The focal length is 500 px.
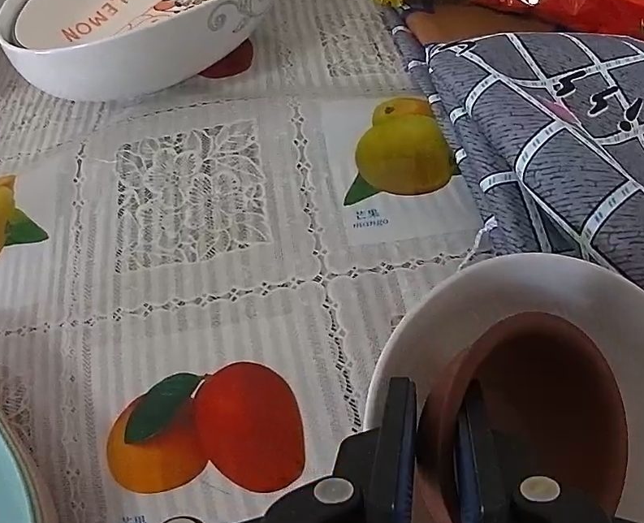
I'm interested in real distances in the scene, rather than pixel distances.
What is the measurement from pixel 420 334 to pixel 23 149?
0.270 meters

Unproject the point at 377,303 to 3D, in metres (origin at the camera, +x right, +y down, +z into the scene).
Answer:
(0.024, 0.018, 0.213)

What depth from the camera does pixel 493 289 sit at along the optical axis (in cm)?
15.4

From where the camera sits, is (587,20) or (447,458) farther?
(587,20)

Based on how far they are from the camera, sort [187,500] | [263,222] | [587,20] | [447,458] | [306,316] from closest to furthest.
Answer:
[447,458] → [187,500] → [306,316] → [263,222] → [587,20]

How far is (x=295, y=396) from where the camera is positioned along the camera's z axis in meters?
0.193

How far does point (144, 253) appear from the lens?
0.230m

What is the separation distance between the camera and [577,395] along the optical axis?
11.9 cm

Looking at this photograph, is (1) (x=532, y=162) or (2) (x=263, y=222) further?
(2) (x=263, y=222)

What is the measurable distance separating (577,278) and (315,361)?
10.7 cm

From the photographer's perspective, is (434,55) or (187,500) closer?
(187,500)

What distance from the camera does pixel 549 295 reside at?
156 mm

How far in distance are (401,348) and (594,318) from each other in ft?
0.241

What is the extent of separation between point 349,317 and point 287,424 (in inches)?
2.07

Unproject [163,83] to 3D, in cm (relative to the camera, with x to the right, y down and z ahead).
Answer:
(-9.3, -9.8, 26.0)

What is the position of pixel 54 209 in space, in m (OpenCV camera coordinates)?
(-0.147, -0.028, 0.242)

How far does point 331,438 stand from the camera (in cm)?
18.4

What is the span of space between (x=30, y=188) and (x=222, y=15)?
0.140 metres

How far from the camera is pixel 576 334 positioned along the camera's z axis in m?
0.118

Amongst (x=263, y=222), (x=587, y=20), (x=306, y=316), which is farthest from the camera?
(x=587, y=20)

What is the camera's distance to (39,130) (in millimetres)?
279

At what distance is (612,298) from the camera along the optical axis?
15.1 cm

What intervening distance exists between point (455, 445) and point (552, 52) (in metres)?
0.232
